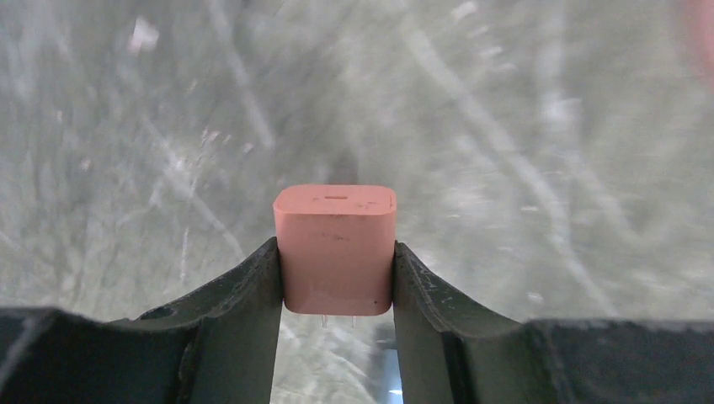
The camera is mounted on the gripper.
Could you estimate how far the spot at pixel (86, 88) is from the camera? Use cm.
about 15.7 centimetres
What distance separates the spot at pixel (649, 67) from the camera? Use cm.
about 16.1 centimetres
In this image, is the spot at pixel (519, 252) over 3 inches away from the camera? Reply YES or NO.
YES
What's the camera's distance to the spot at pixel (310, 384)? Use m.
about 0.200 metres
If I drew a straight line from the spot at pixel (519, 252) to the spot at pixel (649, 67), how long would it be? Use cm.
about 10.1 centimetres
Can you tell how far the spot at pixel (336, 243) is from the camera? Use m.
about 0.120 metres
